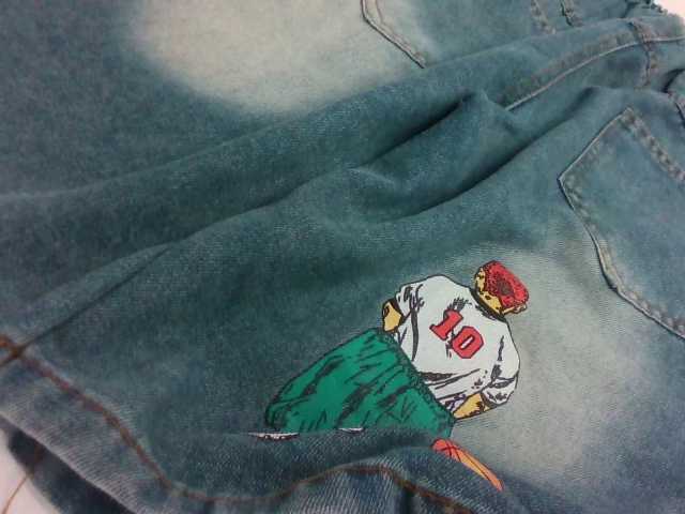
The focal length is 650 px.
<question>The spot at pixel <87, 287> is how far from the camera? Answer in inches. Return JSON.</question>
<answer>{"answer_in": 7.5}</answer>
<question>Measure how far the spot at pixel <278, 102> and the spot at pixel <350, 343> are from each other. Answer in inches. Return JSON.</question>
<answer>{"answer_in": 4.5}</answer>
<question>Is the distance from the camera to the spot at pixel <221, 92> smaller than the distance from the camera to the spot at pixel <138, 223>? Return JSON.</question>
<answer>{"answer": false}</answer>
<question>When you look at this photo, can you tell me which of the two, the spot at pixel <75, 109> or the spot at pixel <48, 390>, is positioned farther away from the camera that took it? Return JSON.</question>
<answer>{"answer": "spot at pixel <75, 109>"}</answer>
